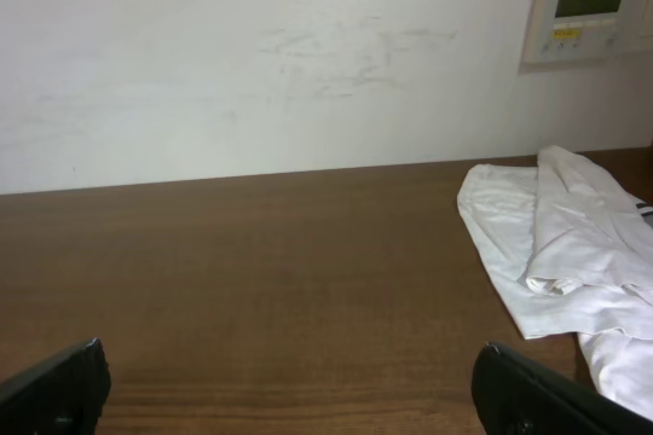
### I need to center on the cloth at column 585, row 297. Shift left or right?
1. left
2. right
2.

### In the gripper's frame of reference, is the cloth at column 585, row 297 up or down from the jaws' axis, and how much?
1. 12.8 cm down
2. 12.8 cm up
1.

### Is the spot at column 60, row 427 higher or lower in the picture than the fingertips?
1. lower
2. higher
1.

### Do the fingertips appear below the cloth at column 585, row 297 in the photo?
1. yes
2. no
1.

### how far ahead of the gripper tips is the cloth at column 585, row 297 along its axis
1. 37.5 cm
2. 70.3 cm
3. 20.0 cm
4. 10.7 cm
3.

